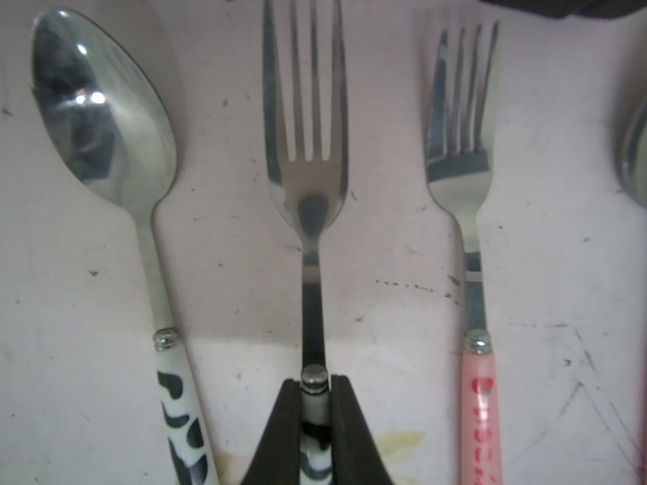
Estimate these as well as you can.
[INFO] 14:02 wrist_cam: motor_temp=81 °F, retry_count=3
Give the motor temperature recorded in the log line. The motor temperature is 81 °F.
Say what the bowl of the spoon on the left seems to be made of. Shiny metal, likely stainless steel
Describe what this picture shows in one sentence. A spoon and two forks with decorated handles lie on a pale, marked surface, with dark gripper fingers at the bottom around the handle of the middle fork.
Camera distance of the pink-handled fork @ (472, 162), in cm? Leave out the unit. 10.1
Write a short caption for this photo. Gripper over cutlery on a pale surface
